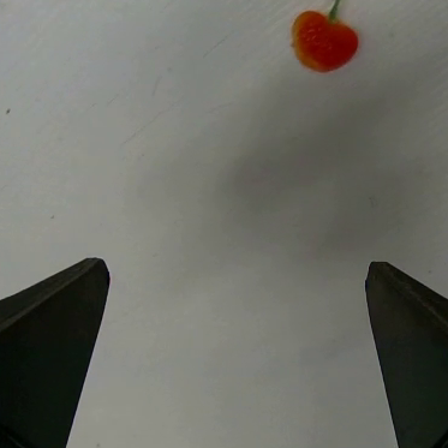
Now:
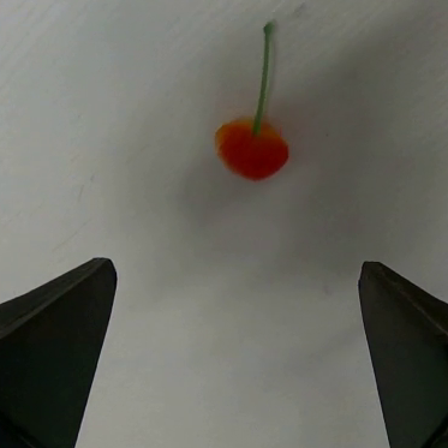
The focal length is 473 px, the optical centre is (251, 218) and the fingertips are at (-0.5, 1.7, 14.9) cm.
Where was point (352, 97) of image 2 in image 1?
out of view
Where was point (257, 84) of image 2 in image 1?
out of view
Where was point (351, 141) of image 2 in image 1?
[414, 41]
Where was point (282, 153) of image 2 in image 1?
[353, 42]
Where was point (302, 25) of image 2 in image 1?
out of view
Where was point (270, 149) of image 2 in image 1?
[343, 37]
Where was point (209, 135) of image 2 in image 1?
[286, 27]
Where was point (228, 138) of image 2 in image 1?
[307, 23]
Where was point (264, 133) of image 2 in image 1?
[339, 22]
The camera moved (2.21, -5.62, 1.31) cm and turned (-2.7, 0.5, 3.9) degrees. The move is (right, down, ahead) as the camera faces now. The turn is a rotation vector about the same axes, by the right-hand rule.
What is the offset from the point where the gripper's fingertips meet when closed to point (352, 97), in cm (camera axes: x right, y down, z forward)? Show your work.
Match in image 1: out of view, so can't triangulate
Estimated depth ≈ 16.4 cm
Right of the camera = (x − centre x) × depth / focal length = (352 − 251) × 16.4 / 473 = 3.5 cm
Down from the camera = (y − centre y) × depth / focal length = (97 − 218) × 16.4 / 473 = -4.2 cm
From the fingertips = (right, down, depth) − fingertips = (3.5, -4.2, 16.4) − (-0.5, 1.7, 14.9) = (4.0, -5.9, 1.5) cm
Is that point where the fingertips would close? no
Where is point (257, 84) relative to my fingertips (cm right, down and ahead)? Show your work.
Match in image 1: out of view, so can't triangulate
Estimated depth ≈ 16.3 cm
Right of the camera = (x − centre x) × depth / focal length = (257 − 251) × 16.3 / 473 = 0.2 cm
Down from the camera = (y − centre y) × depth / focal length = (84 − 218) × 16.3 / 473 = -4.6 cm
From the fingertips = (right, down, depth) − fingertips = (0.2, -4.6, 16.3) − (-0.5, 1.7, 14.9) = (0.7, -6.3, 1.4) cm
Is that point where the fingertips would close? no
